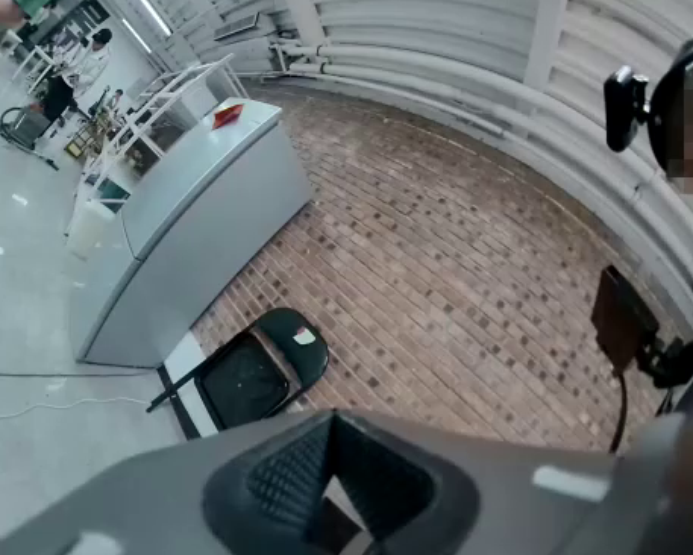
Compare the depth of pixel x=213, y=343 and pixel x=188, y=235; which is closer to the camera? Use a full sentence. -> Between pixel x=213, y=343 and pixel x=188, y=235, the one closer to the camera is pixel x=188, y=235.
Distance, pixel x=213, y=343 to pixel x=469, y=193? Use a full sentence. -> In the real scene, pixel x=213, y=343 and pixel x=469, y=193 are separated by 166.1 centimeters, point to point.
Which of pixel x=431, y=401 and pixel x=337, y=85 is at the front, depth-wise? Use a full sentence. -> Of pixel x=431, y=401 and pixel x=337, y=85, nearest the camera position is pixel x=431, y=401.
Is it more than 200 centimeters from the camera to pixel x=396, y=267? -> No.
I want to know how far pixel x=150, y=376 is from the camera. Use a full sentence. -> In this image, the depth of pixel x=150, y=376 is roughly 100.4 centimeters.
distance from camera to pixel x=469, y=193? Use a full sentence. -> The range from the camera to pixel x=469, y=193 is 116.3 centimeters.
